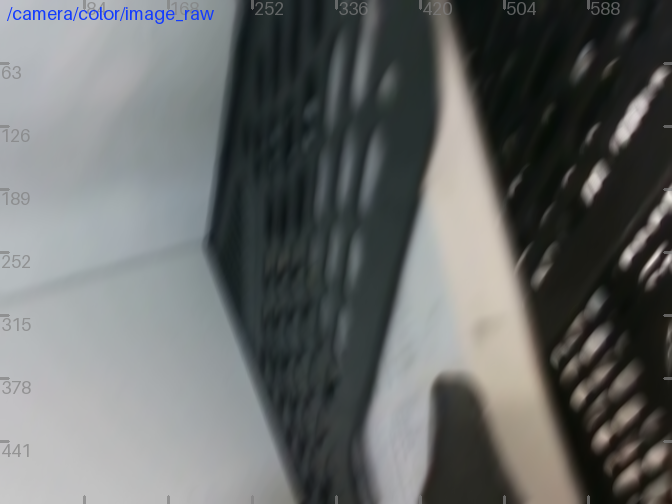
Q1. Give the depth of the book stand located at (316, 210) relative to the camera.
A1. 7.5 inches

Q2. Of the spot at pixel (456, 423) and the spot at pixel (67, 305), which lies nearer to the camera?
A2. the spot at pixel (456, 423)

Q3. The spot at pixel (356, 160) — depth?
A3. 5.9 inches

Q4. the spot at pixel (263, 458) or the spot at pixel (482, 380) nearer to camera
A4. the spot at pixel (482, 380)

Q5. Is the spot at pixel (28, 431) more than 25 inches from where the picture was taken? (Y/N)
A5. N

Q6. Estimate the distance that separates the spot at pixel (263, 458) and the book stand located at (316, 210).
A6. 8.6 inches

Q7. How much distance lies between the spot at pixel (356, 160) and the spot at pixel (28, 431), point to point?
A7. 11.0 inches

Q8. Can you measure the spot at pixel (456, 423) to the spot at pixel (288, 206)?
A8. 5.4 inches

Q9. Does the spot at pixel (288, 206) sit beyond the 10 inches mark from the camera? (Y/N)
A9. N

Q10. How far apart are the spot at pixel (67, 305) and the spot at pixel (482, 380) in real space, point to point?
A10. 12.3 inches

